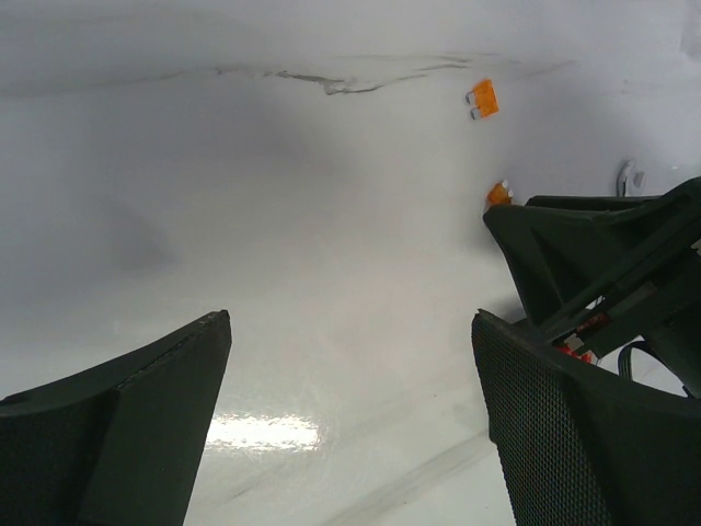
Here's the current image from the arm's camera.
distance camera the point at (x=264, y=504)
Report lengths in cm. approx. 20.9cm
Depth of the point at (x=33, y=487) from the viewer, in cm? approx. 6.2cm
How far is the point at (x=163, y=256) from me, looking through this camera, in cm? approx. 16.8cm
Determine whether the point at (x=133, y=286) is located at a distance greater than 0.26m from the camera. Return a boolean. false
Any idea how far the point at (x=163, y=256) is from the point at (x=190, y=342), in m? approx. 0.064m
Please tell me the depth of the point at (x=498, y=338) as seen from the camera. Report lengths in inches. approx. 4.8in
